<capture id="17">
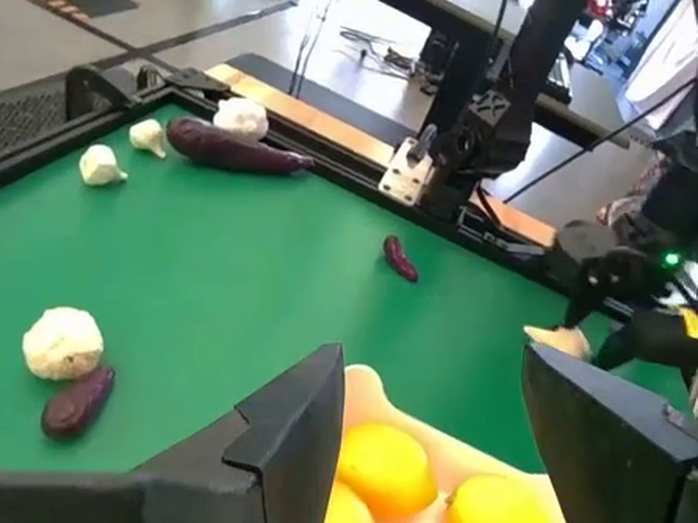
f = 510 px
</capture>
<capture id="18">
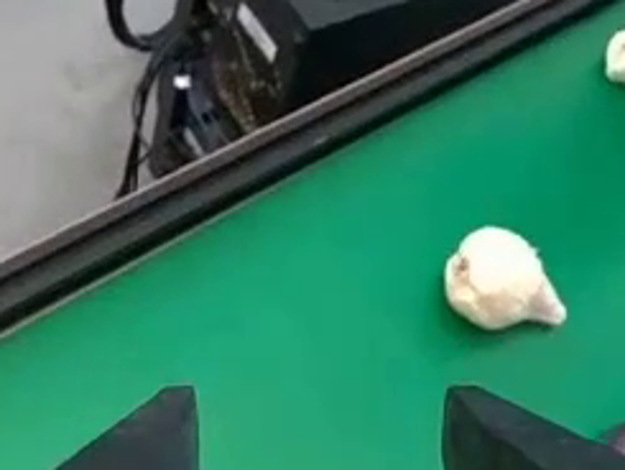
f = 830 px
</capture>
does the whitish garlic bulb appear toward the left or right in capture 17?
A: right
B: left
B: left
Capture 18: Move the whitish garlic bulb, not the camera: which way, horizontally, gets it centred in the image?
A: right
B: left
B: left
